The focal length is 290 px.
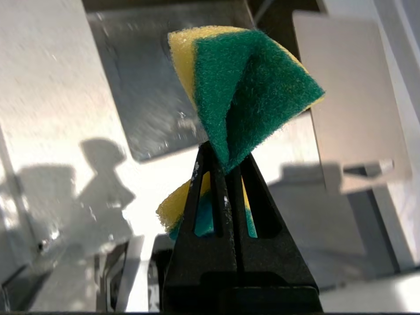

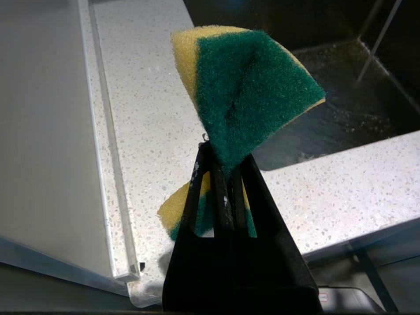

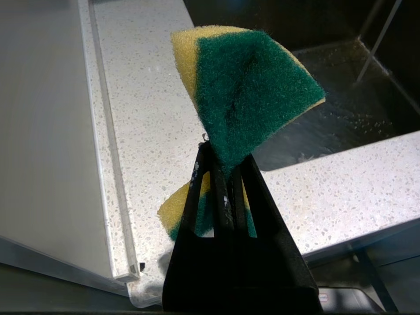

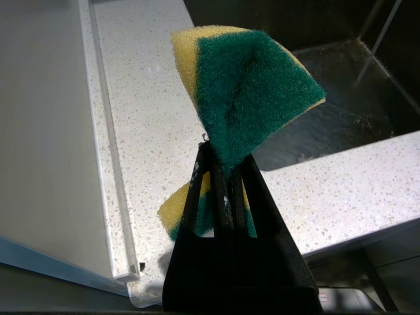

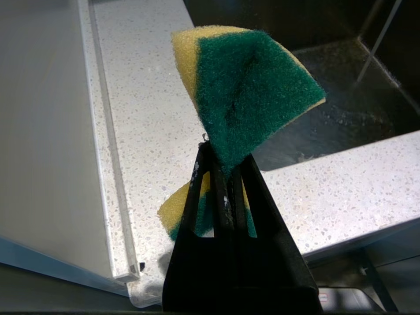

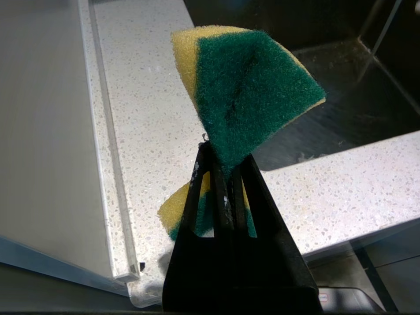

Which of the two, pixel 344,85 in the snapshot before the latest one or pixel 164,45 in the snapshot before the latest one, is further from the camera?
Pixel 344,85 in the snapshot before the latest one
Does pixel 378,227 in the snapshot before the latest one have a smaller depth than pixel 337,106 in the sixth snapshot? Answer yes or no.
Yes
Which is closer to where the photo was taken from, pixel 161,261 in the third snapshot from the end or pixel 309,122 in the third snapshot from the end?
Pixel 161,261 in the third snapshot from the end
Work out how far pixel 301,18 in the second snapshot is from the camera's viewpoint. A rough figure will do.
~732 mm
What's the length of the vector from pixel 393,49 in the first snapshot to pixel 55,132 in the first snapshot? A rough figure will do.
~647 mm
